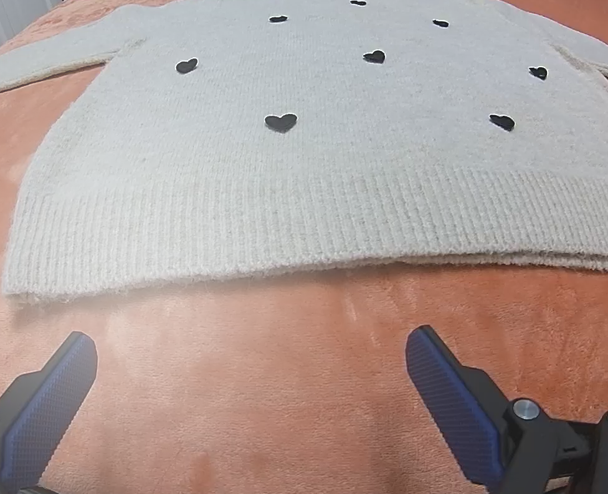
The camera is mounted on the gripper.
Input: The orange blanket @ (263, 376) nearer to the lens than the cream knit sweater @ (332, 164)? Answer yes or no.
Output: yes
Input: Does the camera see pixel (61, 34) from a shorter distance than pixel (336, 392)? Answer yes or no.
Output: no
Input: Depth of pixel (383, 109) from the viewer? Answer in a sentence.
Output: I'd estimate 23.9 centimetres.
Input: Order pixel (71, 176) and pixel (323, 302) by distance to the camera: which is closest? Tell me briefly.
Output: Pixel (323, 302), I think.
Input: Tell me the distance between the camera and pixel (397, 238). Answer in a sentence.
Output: That's 17.1 centimetres.
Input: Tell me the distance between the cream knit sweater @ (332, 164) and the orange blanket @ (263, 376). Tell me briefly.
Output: About 11.6 centimetres, straight-line.
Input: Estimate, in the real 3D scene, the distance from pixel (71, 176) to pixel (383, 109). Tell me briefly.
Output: Straight line: 20.4 centimetres.
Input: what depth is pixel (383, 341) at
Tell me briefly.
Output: 15.1 centimetres from the camera.
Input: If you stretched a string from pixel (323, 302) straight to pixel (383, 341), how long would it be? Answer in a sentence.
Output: That's roughly 3.0 centimetres.
